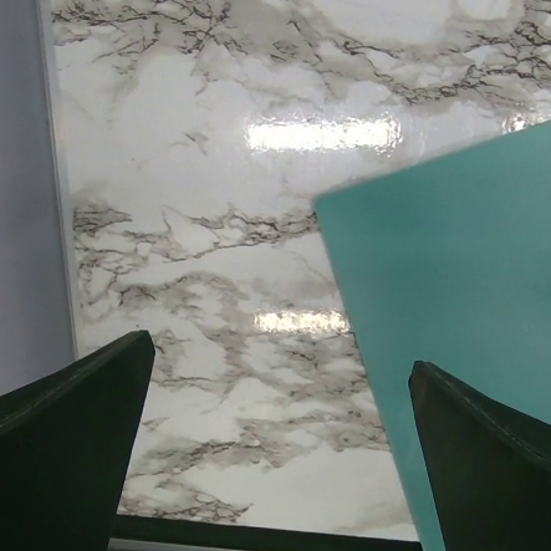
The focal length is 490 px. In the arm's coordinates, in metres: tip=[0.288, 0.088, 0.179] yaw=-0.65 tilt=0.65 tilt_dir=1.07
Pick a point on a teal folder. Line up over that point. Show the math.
Teal folder: at (519, 261)
Spot straight below the gripper: (314, 275)
Offset right in the image ~ 0.124 m
Offset up in the image ~ 0.010 m
Image right, in the arm's axes = (cos(yaw), sin(yaw)) = (cos(-0.65), sin(-0.65)) = (0.796, -0.605)
Image up, in the arm's axes = (-sin(yaw), cos(yaw)) = (0.605, 0.796)
Move = offset right * image right + offset up * image up = 0.124 * (0.796, -0.605) + 0.010 * (0.605, 0.796) = (0.105, -0.067) m
Goal = tip + move = (0.288, 0.088) + (0.105, -0.067) = (0.393, 0.021) m
Distance to move = sqrt(0.105**2 + (-0.067)**2) = 0.125 m
Lined up already (within 0.02 m)? 0.125 >= 0.02, so no
